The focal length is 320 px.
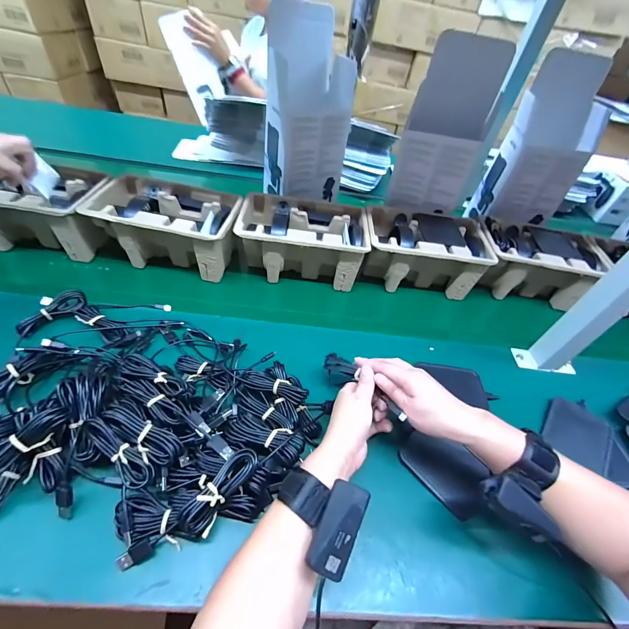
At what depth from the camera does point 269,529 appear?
28.7 centimetres

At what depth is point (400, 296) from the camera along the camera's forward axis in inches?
25.02

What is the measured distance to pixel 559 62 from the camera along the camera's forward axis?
2.023ft

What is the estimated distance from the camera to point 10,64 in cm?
148.1

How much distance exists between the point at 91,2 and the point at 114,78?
0.29 metres

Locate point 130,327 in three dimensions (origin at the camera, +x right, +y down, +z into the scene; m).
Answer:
(-0.268, 0.018, 0.470)

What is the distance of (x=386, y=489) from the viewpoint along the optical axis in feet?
1.23

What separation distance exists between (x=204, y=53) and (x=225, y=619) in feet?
4.38

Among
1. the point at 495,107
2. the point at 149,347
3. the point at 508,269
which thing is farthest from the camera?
the point at 495,107

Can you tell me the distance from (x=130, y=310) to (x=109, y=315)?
2.8cm

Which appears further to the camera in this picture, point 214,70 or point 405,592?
point 214,70

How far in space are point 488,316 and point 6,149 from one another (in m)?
0.81

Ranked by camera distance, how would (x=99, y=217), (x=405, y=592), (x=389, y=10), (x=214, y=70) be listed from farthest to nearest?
(x=389, y=10)
(x=214, y=70)
(x=99, y=217)
(x=405, y=592)

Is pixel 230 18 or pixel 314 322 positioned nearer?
pixel 314 322

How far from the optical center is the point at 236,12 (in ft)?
4.83

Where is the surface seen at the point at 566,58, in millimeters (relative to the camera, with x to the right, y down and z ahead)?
(477, -486, 610)

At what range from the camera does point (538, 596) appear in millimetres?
324

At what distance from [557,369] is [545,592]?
325mm

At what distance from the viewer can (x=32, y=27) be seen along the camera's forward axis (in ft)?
4.53

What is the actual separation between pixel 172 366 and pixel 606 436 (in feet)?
1.99

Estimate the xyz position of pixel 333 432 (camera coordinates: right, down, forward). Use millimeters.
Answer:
(21, 126, 345)

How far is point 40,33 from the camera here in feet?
4.63

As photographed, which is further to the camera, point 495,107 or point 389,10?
point 389,10
